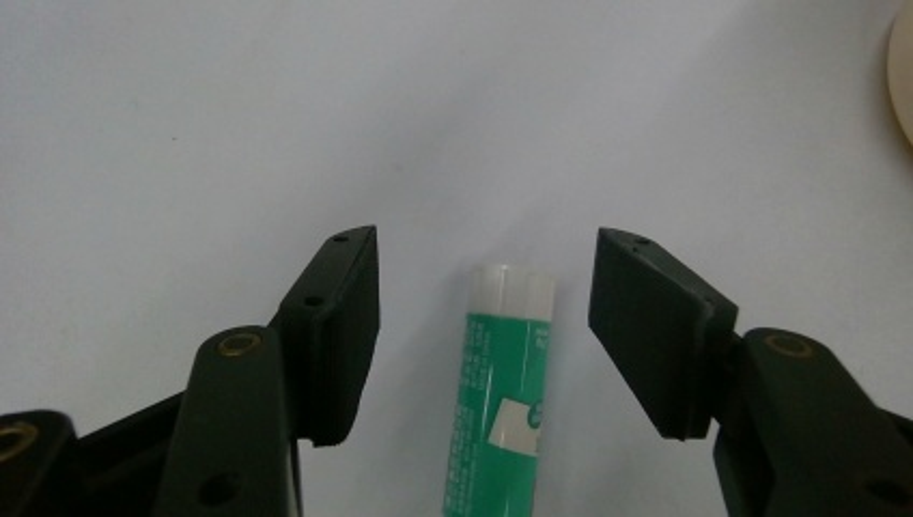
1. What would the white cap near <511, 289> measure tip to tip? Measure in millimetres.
22 millimeters
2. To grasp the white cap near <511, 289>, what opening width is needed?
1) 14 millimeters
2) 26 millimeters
1
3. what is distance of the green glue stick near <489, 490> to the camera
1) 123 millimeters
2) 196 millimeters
1
